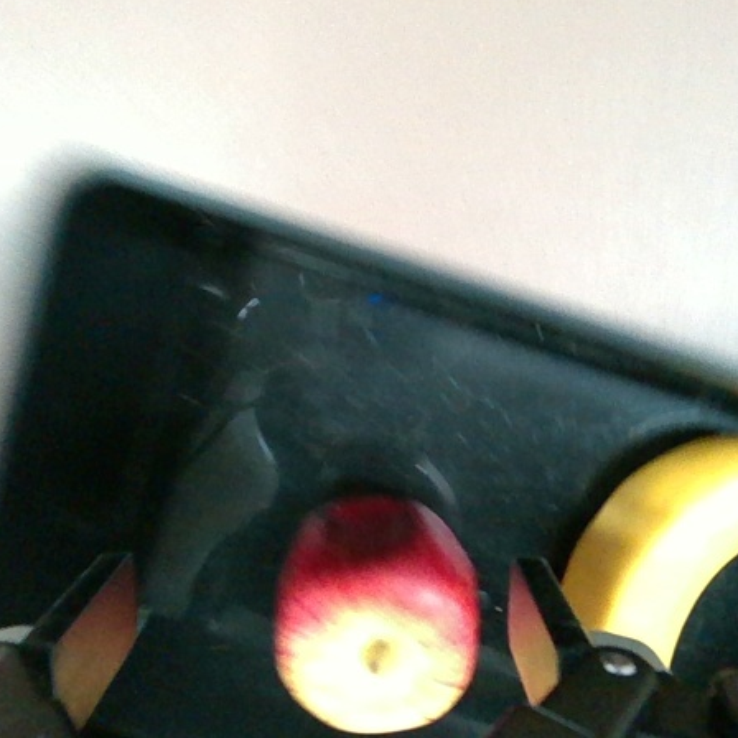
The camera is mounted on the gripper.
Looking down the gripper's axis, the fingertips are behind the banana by 5 cm.
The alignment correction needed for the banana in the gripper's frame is 13 cm right and 1 cm up.
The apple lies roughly 3 cm from the fingertips.
